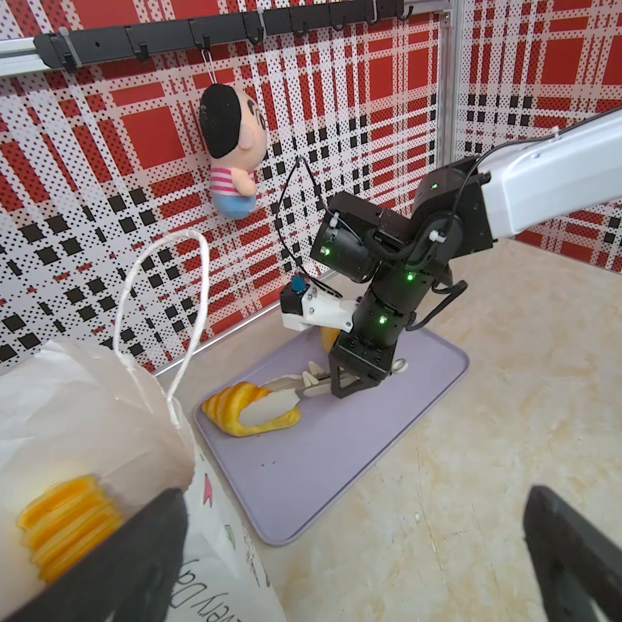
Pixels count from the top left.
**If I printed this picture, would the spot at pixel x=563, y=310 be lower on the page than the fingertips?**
No

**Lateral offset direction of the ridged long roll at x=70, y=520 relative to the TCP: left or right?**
Left

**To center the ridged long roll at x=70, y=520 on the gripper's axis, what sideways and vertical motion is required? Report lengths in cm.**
Left by 24.1cm, down by 19.9cm

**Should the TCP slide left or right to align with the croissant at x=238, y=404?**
Left

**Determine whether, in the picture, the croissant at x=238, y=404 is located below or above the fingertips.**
Above

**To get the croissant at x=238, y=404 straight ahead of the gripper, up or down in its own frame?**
Down

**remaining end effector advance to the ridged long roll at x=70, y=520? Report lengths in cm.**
About 12.7cm

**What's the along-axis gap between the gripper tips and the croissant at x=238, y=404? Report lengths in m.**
About 0.314m

